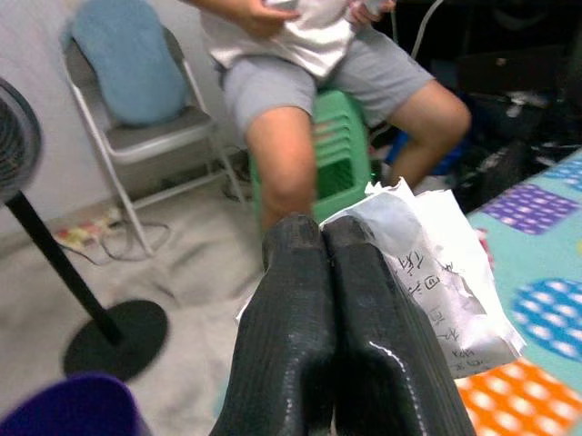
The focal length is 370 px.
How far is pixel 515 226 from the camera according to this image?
576 millimetres

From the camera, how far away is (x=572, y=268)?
498 mm

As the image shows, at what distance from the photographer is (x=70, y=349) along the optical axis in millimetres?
1018

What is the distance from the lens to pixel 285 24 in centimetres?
77.8

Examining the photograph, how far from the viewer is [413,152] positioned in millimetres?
928

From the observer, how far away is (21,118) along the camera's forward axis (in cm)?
61.1

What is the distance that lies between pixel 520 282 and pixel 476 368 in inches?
18.92

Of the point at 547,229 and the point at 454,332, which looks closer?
the point at 454,332

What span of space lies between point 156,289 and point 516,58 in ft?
4.019

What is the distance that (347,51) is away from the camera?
88.6 centimetres

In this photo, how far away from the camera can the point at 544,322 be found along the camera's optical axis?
1.441 feet

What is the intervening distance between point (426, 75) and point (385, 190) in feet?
2.943

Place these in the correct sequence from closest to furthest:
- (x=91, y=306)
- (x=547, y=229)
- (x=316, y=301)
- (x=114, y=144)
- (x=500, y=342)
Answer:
(x=316, y=301), (x=500, y=342), (x=547, y=229), (x=91, y=306), (x=114, y=144)

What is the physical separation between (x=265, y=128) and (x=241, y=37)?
24.9 cm

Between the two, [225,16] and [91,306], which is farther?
[91,306]

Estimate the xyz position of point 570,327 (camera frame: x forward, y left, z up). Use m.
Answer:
(0.431, -0.330, -0.129)

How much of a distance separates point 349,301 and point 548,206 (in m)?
0.684

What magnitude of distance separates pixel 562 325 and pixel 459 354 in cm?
45.5

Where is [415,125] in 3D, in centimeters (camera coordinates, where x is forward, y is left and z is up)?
(87.5, -29.9, 21.8)

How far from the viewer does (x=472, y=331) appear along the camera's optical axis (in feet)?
0.286

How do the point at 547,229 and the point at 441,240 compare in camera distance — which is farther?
the point at 547,229

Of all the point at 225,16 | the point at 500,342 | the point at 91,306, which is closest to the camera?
the point at 500,342

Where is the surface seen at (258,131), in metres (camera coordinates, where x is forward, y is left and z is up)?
(0.732, 0.062, 0.171)
